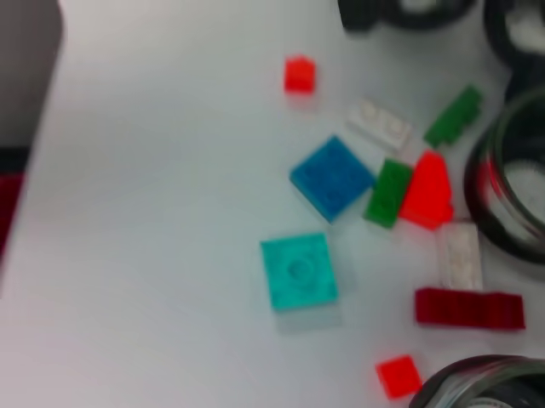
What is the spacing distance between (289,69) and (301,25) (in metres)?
0.035

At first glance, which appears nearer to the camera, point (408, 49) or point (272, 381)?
point (272, 381)

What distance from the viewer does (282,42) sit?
271 mm

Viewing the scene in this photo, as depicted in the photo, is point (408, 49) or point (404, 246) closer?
point (404, 246)

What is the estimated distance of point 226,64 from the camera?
0.874 feet

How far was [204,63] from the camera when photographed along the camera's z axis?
266mm

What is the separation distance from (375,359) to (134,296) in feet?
0.357

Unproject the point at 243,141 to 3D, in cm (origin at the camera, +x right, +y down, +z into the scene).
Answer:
(-1.7, -3.2, 25.4)

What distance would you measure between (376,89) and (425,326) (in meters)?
0.120

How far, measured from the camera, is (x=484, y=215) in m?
0.222

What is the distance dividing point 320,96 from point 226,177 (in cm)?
6.4

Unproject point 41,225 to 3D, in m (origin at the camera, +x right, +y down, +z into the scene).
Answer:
(-0.107, 0.008, 0.235)

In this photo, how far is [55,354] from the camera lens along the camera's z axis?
0.715ft

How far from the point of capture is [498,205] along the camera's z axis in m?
0.209

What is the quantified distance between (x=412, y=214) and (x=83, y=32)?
0.190 meters

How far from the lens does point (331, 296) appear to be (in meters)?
0.220

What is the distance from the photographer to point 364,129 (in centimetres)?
25.1

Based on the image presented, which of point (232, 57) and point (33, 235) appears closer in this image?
point (33, 235)

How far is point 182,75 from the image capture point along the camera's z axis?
0.864 ft

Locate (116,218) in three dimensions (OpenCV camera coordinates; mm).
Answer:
(-75, 5, 240)

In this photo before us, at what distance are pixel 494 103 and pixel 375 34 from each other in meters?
0.070
